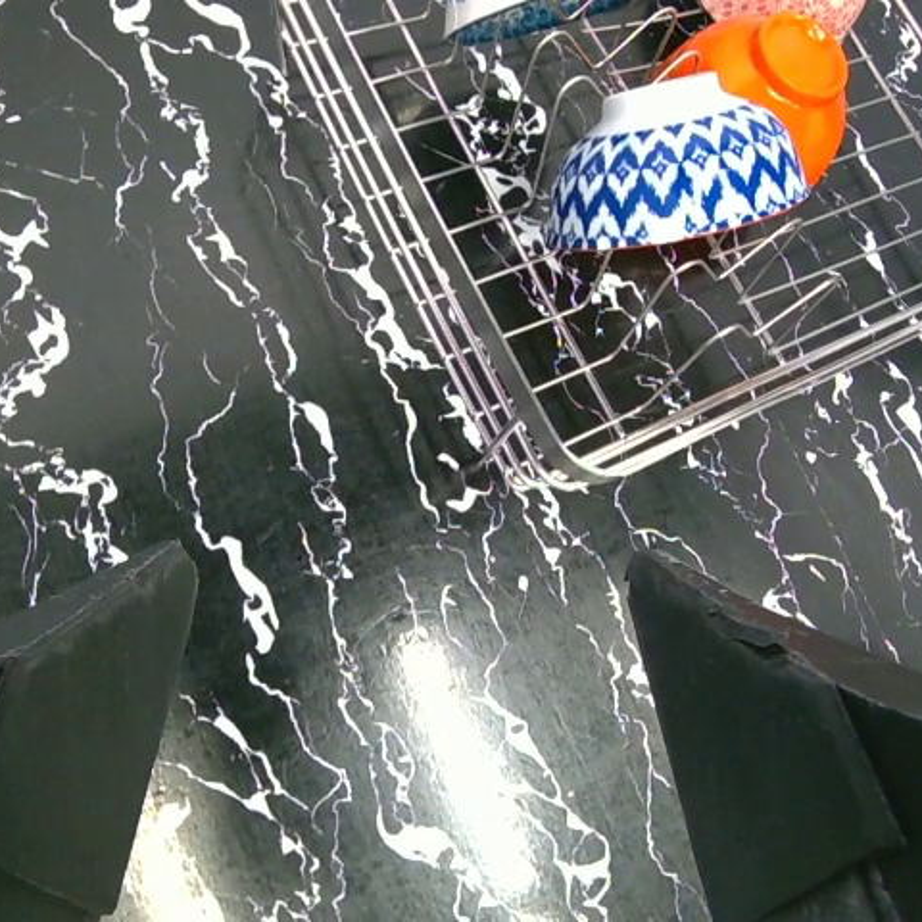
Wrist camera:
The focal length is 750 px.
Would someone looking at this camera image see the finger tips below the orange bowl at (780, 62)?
Yes.
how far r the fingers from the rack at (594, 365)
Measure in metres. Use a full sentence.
The separation between the fingertips and the rack measures 0.273 metres.
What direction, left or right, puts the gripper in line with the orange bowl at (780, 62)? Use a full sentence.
The lateral correction needed for the orange bowl is to the right.
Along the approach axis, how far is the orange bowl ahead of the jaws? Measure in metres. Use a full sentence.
Looking down the gripper's axis, the fingertips are behind the orange bowl by 0.311 metres.
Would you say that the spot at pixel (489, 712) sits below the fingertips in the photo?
Yes.
